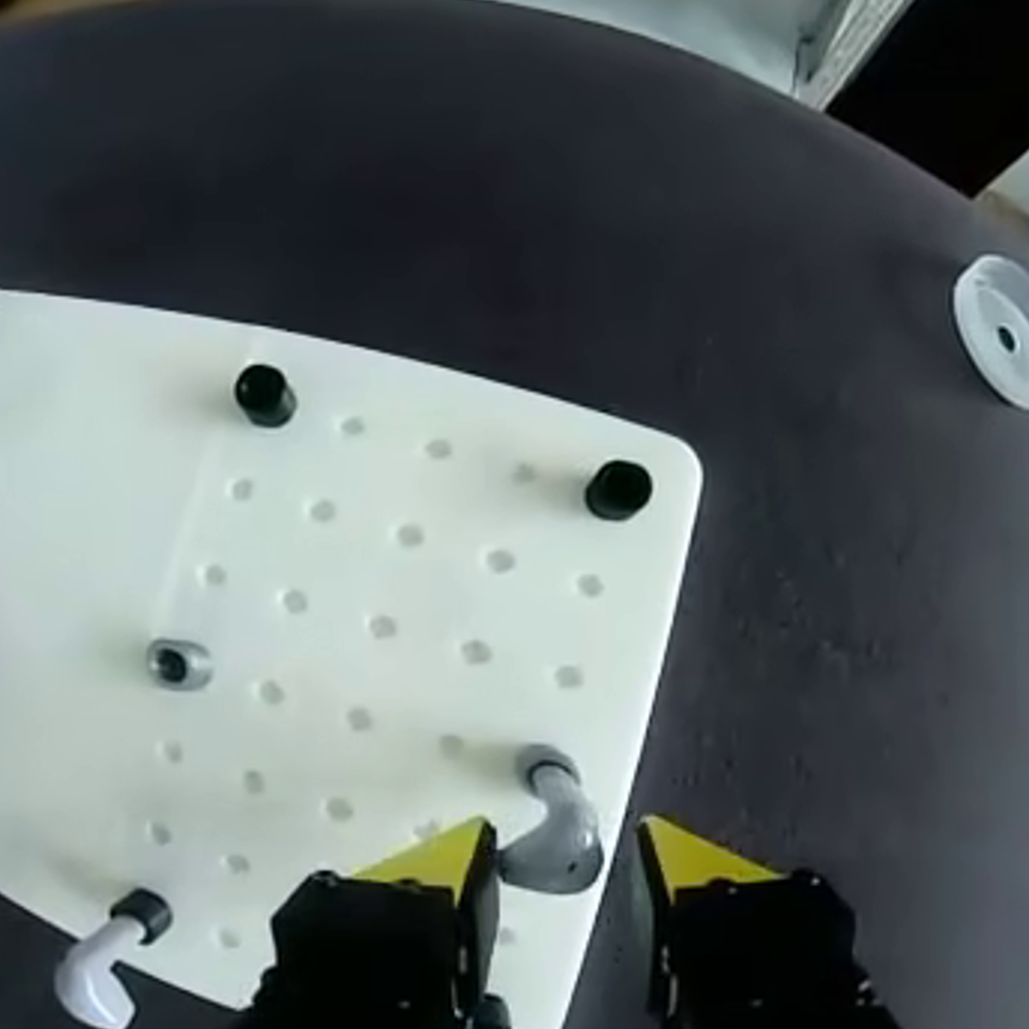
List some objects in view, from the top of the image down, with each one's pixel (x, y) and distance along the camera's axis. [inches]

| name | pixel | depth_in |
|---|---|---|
| black cylindrical cap | [264, 393] | 4.6 |
| black cylindrical cap | [620, 489] | 5.0 |
| gray pipe elbow | [560, 854] | 3.8 |
| black cylindrical cap | [148, 907] | 4.0 |

